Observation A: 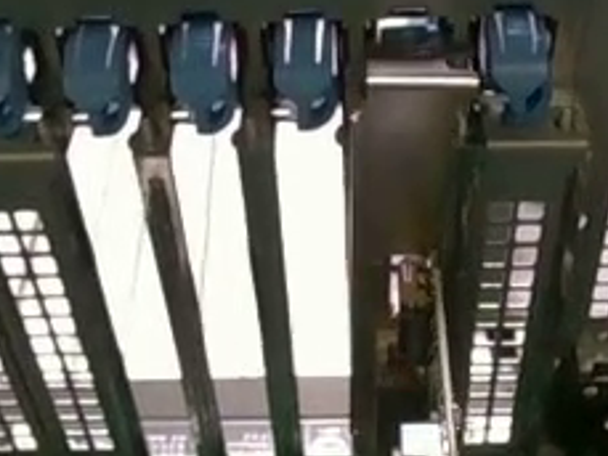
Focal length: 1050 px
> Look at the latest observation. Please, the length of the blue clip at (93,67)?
0.8 inches
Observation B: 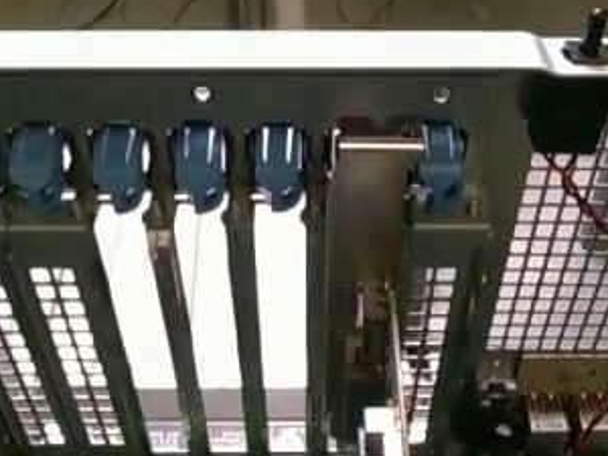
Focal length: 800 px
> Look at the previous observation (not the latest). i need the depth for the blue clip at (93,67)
7.8 inches
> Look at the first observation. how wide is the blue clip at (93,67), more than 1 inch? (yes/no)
no
